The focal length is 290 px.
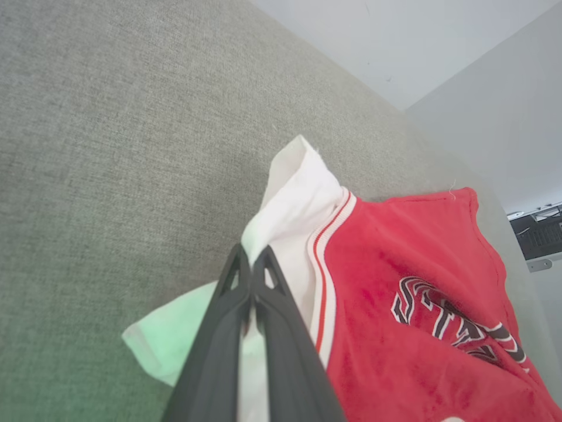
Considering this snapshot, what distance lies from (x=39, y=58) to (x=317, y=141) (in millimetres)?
194

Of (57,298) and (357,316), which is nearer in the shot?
(57,298)

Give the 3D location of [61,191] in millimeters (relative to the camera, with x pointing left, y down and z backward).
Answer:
(100, -9, -122)

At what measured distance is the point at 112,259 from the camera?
0.12 metres

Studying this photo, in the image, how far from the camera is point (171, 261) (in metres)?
0.14

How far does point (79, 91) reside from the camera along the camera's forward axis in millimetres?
143

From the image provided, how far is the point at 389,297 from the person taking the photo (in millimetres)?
215

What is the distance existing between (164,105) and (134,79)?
0.02 meters

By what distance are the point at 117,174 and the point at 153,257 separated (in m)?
0.05

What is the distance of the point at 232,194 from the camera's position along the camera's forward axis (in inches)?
6.83

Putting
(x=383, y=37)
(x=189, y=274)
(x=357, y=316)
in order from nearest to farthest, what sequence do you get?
(x=189, y=274), (x=357, y=316), (x=383, y=37)

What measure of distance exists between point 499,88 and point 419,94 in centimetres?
16.9

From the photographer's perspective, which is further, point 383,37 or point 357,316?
point 383,37

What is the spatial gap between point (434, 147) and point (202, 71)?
1.103 ft

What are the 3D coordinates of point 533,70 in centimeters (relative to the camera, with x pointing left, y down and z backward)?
(-49.2, -27.5, -57.2)

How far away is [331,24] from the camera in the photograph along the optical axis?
45.3cm

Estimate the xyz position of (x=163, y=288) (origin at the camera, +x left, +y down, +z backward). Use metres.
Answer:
(0.056, 0.036, -0.133)

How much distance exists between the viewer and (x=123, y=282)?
0.12 metres

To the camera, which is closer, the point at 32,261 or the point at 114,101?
the point at 32,261

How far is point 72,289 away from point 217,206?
0.08 meters

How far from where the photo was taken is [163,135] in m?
0.16

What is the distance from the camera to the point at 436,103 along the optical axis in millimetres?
626

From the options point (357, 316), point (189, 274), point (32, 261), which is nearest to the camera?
point (32, 261)
